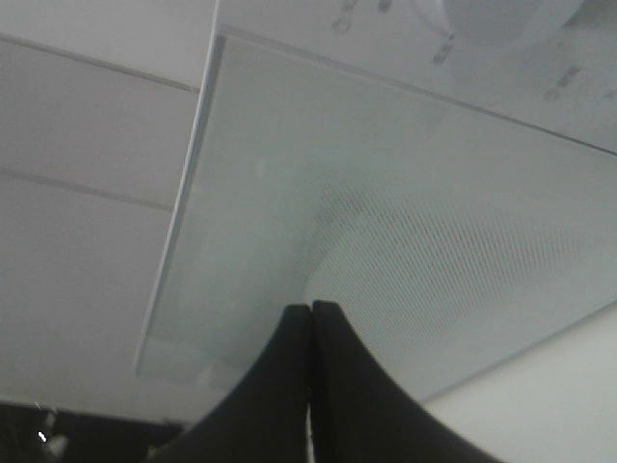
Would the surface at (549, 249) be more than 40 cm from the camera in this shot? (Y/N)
N
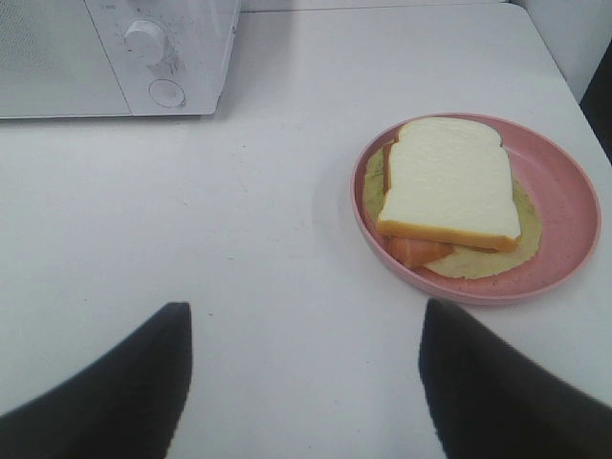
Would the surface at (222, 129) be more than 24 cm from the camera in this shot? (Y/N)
Y
